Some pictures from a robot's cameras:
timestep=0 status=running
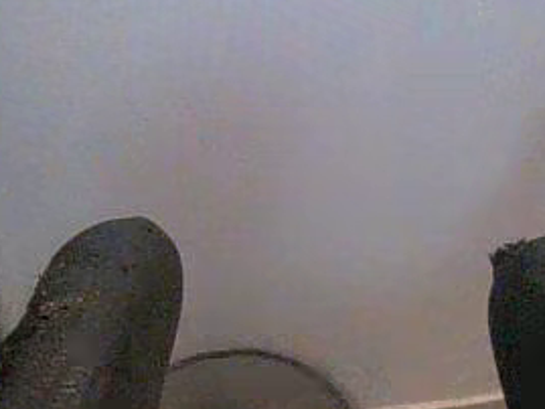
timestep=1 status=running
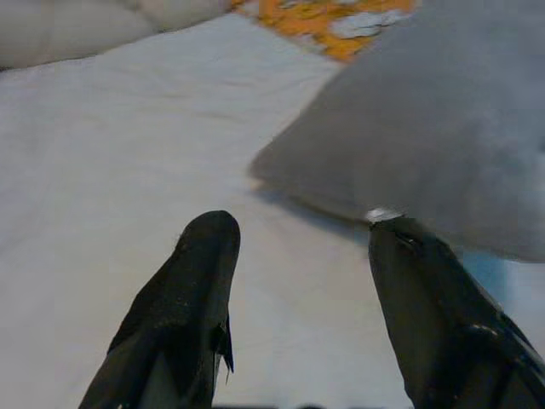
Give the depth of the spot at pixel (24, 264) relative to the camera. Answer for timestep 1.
37.7 centimetres
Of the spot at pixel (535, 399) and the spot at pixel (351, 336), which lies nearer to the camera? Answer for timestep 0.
the spot at pixel (535, 399)
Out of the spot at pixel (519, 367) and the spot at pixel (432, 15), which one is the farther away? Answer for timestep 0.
the spot at pixel (432, 15)
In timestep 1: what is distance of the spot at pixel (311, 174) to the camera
32.6 centimetres
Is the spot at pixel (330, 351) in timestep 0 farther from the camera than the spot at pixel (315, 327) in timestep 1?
yes
